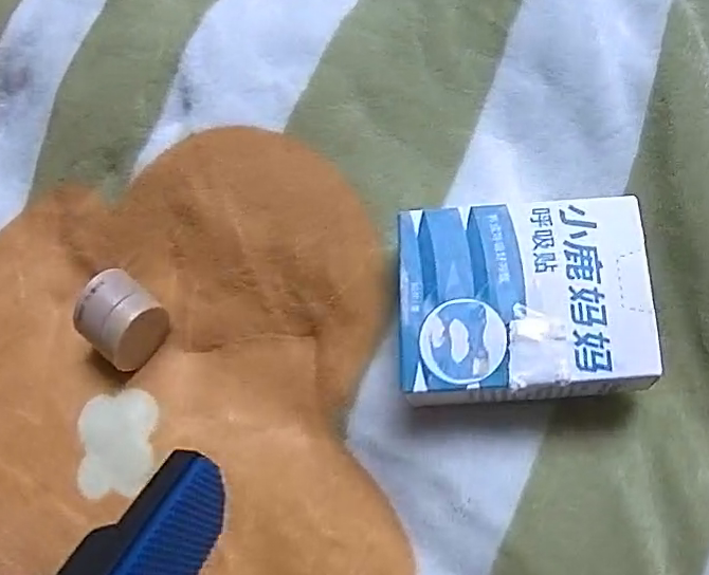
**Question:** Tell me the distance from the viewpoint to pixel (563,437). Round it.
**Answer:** 21 centimeters

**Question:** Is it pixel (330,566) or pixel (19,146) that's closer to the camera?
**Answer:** pixel (330,566)

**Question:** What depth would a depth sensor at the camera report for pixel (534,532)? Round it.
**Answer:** 21 centimeters

